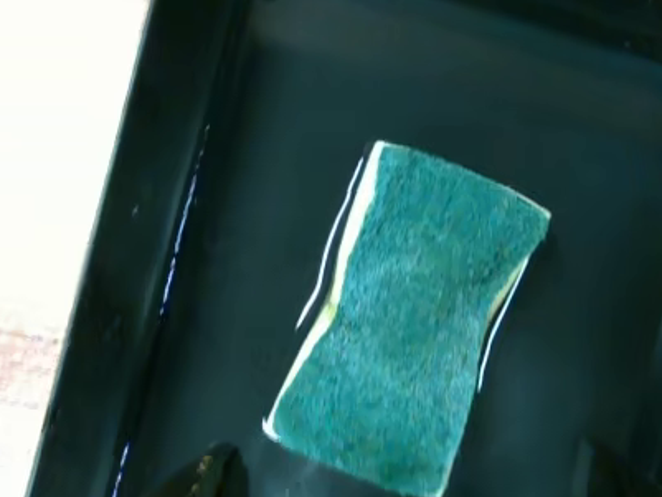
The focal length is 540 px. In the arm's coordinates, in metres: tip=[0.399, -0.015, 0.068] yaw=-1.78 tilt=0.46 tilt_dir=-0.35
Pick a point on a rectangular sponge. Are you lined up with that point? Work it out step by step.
Rectangular sponge: pixel (411, 319)
Where the gripper would land: (396, 404)
Gap right in the image: about 0.003 m
Gap up in the image: about 0.022 m
Image right, in the arm's axes = (cos(yaw), sin(yaw)) = (cos(-1.78), sin(-1.78)) = (-0.208, -0.978)
Image up, in the arm's axes = (-sin(yaw), cos(yaw)) = (0.978, -0.208)
Move = gap right * image right + gap up * image up = 0.003 * (-0.208, -0.978) + 0.022 * (0.978, -0.208) = (0.021, -0.008) m
Goal = tip + move = (0.399, -0.015) + (0.021, -0.008) = (0.420, -0.023) m
Length of the move = sqrt(0.021^2 + (-0.008)^2) = 0.022 m
Lined up (within 0.02 m)? 0.022 >= 0.02, so no
